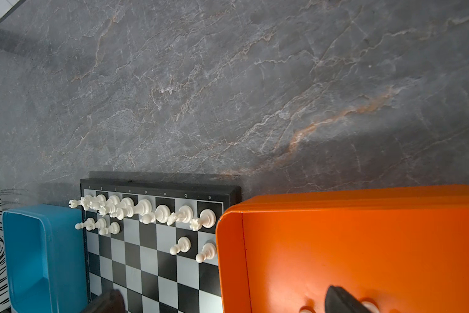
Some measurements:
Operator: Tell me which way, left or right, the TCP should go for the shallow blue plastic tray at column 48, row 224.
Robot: Left
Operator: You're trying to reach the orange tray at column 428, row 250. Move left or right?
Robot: Right
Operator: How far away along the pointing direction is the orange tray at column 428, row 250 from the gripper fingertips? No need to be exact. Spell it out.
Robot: Fifty millimetres
